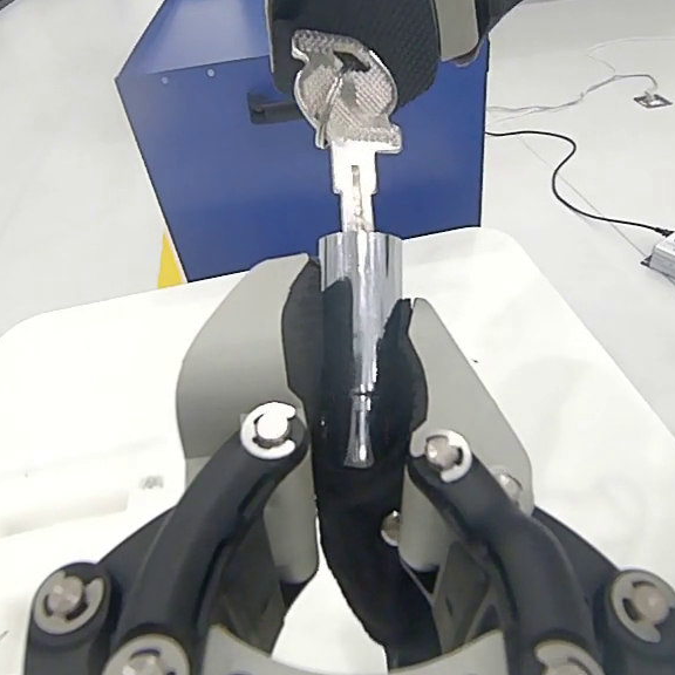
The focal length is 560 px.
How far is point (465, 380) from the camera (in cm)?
10.2
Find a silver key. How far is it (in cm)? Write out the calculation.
Pixel: (346, 91)
Edge pixels: (317, 137), (393, 110)
Size in pixels = √((393 − 317)² + (137 − 110)²) = 81 px
Physical size ≈ 2.0 cm
Depth = focal length × physical size ÷ size in pixels = 560 × 2.0 ÷ 81 = 13.8 cm
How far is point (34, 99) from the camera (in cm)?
314.0
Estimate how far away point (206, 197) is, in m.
0.677
